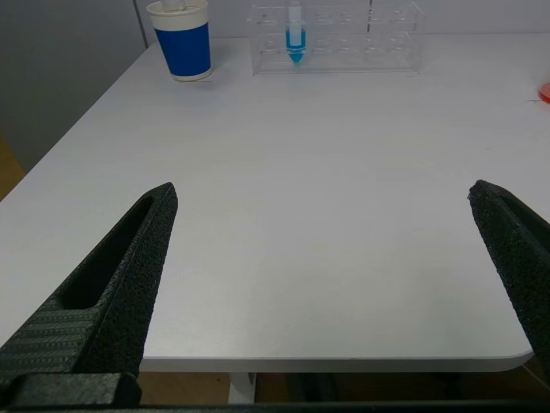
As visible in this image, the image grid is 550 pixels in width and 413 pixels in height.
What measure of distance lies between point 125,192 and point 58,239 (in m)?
0.067

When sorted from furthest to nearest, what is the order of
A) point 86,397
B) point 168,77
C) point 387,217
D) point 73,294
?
point 168,77 → point 387,217 → point 73,294 → point 86,397

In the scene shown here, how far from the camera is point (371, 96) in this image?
45.7 cm

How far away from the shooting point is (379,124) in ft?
1.334

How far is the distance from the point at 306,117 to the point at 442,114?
157mm

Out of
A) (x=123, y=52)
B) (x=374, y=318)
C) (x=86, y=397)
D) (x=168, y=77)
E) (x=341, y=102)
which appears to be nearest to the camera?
(x=86, y=397)

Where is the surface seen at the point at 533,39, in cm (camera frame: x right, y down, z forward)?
(42.9, -27.7, 57.9)

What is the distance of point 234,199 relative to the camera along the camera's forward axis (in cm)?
33.1

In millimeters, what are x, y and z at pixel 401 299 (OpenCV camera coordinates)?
(85, 62, 242)

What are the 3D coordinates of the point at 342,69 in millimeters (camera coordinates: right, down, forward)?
(99, -199, 527)

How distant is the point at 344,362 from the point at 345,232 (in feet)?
0.340

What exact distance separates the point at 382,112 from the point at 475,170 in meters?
0.134

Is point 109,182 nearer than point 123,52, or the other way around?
point 109,182

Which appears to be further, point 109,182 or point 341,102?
point 341,102

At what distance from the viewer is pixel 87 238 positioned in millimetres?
309

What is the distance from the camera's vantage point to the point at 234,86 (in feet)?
1.664

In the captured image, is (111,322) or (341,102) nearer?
(111,322)

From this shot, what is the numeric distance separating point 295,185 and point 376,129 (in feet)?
0.419

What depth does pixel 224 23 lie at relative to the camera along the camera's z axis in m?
0.671

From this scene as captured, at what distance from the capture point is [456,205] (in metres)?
0.302

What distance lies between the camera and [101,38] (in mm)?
766

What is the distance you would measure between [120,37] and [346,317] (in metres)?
0.758

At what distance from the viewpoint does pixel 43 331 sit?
0.074 metres
